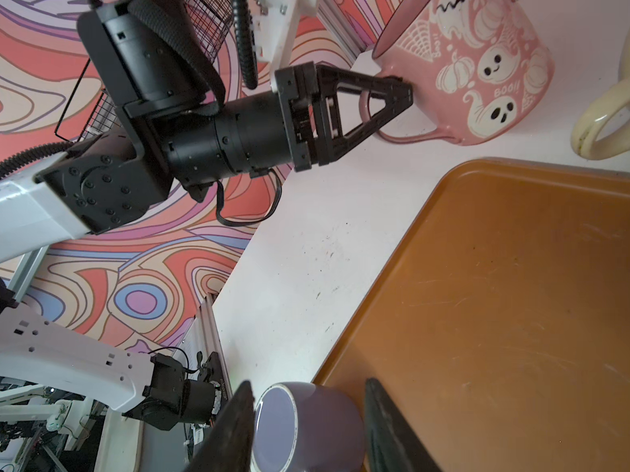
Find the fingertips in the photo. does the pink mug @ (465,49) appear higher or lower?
Higher.

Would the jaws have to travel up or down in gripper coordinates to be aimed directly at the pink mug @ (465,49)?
Up.

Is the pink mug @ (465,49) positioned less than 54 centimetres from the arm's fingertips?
Yep.

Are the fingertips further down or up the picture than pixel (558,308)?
Down.

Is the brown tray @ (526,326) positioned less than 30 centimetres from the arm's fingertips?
Yep.

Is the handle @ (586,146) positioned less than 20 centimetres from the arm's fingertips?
Nope.

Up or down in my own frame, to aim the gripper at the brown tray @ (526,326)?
Down.

